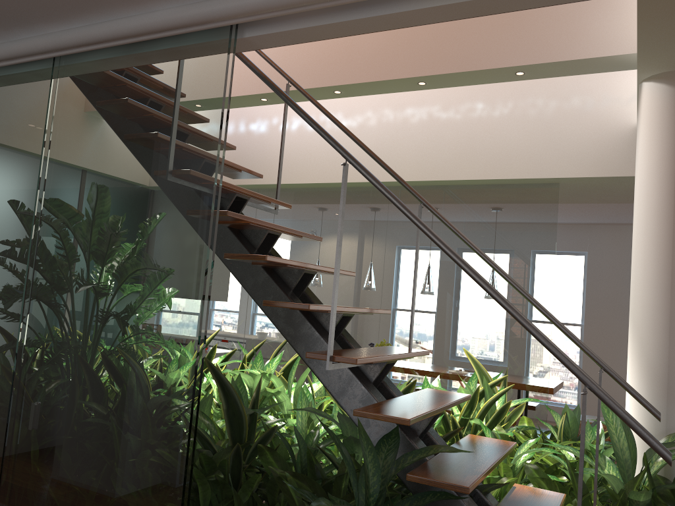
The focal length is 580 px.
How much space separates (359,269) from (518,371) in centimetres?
135

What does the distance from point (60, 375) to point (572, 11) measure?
296 cm

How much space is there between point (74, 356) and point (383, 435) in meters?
1.19

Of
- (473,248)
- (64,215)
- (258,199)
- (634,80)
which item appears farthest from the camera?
(634,80)

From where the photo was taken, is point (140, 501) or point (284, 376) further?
point (284, 376)

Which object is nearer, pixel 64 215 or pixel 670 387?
pixel 64 215

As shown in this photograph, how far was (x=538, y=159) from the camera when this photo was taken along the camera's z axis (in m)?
3.78

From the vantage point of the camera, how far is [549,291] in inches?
150

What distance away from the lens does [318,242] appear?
4.62m

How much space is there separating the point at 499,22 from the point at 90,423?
2.82m

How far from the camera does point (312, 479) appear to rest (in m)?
2.19

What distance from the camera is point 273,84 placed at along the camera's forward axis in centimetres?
220

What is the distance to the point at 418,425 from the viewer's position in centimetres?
216

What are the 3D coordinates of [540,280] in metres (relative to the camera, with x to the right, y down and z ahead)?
(1.33, 0.18, 3.83)

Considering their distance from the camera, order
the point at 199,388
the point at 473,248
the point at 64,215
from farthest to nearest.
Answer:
the point at 473,248, the point at 64,215, the point at 199,388

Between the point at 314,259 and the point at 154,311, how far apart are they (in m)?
2.63

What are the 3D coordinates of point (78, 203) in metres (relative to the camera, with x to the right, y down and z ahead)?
(-1.01, -0.19, 2.28)

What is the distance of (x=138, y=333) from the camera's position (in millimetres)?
2059

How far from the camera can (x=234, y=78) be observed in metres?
4.02

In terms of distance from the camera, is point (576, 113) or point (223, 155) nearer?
point (223, 155)

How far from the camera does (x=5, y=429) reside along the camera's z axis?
2.32 m

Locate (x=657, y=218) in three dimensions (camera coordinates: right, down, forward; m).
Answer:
(1.48, -0.16, 2.71)

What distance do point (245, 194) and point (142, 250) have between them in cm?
72
